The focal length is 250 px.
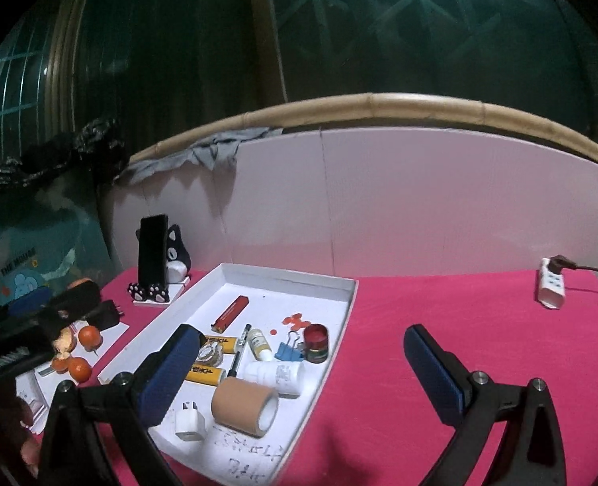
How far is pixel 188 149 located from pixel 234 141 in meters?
0.108

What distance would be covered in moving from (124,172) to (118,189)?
6.3 centimetres

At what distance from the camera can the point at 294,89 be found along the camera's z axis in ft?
1.531

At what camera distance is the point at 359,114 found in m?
0.344

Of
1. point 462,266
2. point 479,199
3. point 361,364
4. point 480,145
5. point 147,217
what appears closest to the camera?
point 361,364

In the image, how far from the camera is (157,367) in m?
0.069

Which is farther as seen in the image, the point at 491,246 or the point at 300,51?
the point at 300,51

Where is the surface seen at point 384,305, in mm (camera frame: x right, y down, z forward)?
(127, 91, 338)

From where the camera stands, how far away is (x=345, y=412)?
196mm

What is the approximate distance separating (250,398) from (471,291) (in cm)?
35.5

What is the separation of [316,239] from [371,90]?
1.181 ft

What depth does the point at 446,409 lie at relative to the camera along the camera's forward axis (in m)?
0.060

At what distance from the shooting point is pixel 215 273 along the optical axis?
0.418 m

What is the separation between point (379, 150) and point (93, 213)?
64.9 cm

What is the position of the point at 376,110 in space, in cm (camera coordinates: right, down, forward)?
(12.1, -21.1, 33.3)

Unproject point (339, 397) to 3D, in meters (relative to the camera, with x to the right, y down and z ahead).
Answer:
(0.042, 0.159, 0.214)

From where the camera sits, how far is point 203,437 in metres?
0.170

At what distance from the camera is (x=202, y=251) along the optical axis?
476 millimetres

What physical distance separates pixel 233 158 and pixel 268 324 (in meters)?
0.261

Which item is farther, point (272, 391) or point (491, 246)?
point (491, 246)

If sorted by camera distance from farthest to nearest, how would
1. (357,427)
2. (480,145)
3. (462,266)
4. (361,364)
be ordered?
(462,266)
(480,145)
(361,364)
(357,427)

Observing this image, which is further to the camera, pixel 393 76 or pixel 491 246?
pixel 393 76

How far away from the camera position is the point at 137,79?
19.75 inches
